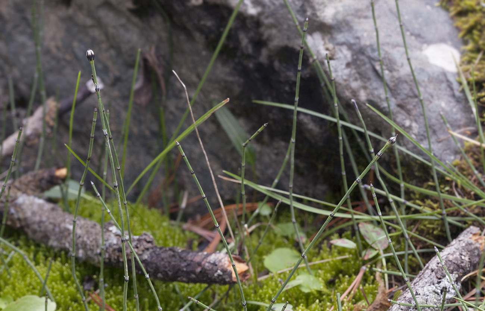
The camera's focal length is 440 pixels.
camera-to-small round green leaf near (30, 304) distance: 21.3 cm.
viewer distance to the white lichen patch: 27.1 cm.
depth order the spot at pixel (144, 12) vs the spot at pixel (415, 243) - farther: The spot at pixel (144, 12).
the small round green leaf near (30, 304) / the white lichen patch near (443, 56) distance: 26.8 cm.
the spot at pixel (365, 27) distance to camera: 27.0 cm.
